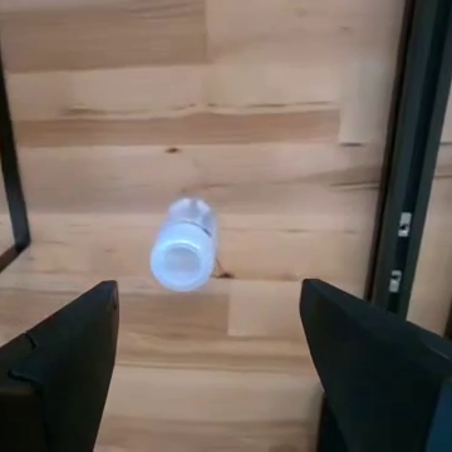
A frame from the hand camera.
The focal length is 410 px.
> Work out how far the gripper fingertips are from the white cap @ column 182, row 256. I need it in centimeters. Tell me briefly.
Around 9.2 cm to the white cap @ column 182, row 256.
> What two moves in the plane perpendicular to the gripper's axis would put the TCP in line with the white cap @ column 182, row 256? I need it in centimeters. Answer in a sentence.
It's 0.8 cm left and 2.9 cm down.
